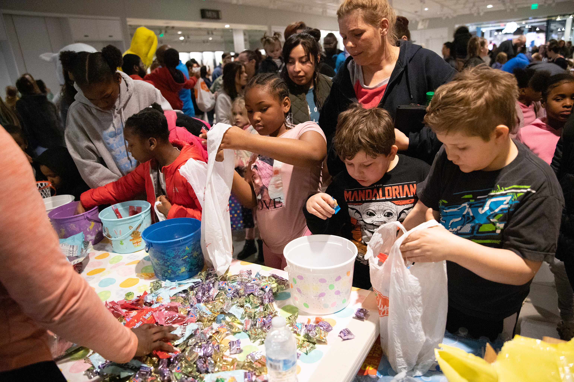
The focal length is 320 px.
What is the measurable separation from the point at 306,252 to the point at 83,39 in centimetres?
803

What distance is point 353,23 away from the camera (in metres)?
1.50

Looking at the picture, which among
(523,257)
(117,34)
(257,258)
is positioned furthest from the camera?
(117,34)

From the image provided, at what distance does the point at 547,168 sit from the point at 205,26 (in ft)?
37.6

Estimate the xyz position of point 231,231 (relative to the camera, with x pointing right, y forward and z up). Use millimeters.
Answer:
(-597, 3492, -440)

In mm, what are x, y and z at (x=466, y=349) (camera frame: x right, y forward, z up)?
(613, 1102, -544)

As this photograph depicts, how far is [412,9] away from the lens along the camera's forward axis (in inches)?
656

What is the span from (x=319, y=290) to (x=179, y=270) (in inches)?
25.4

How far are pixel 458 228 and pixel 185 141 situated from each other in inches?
63.3

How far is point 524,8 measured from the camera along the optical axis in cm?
1550

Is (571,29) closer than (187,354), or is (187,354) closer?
(187,354)

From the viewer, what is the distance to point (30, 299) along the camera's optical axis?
60cm

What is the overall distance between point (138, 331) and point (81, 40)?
8.03 m

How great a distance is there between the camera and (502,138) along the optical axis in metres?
0.92

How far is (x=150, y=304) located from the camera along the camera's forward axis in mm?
1239

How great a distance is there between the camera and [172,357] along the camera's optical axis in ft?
3.17

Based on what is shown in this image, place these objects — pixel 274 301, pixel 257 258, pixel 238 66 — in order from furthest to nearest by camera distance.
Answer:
1. pixel 238 66
2. pixel 257 258
3. pixel 274 301

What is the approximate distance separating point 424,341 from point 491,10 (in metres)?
21.0

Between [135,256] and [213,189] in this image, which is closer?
[213,189]

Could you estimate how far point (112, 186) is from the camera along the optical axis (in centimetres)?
200

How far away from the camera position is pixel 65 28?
6602mm

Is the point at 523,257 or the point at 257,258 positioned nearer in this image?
the point at 523,257

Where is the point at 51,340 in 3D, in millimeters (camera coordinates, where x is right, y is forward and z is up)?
(-679, 928, -432)
